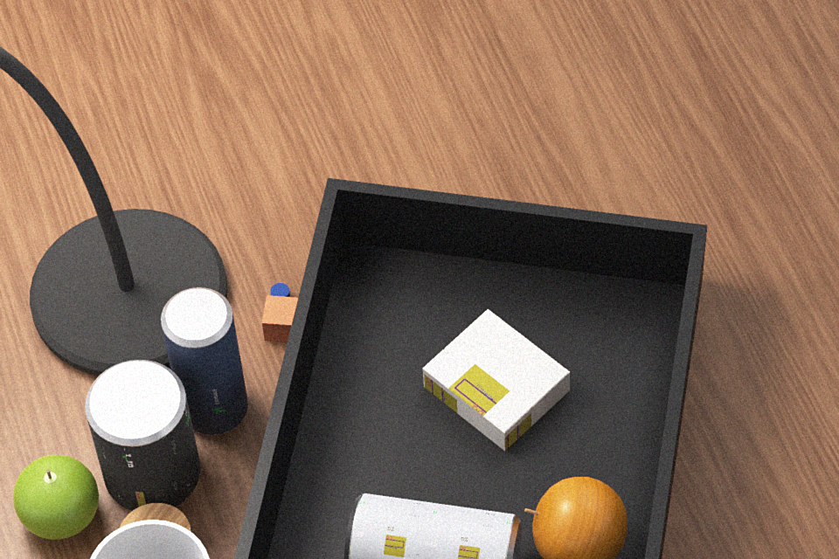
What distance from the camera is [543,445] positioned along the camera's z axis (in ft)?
6.66

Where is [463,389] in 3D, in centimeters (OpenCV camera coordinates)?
(3.4, 8.4, 202.7)

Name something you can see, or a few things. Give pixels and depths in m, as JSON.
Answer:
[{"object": "can", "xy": [143, 434], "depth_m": 1.923}]

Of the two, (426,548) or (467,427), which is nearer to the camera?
(426,548)

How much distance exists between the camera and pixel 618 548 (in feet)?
6.33

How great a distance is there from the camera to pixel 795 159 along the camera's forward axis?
7.139ft

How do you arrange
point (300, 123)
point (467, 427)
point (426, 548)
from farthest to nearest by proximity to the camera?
point (300, 123) > point (467, 427) > point (426, 548)

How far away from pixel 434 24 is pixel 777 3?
294 millimetres

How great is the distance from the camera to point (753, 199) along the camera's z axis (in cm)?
215.5

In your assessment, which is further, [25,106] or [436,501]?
[25,106]

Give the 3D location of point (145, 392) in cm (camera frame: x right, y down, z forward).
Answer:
(-20.1, 8.3, 194.3)

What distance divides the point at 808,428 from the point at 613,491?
18.5cm

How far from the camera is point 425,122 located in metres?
2.21

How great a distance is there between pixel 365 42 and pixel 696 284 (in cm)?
40.8

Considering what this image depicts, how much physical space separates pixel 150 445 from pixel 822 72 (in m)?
0.68

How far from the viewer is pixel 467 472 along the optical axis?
6.623 ft

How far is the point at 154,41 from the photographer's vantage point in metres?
2.27

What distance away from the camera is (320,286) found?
2061mm
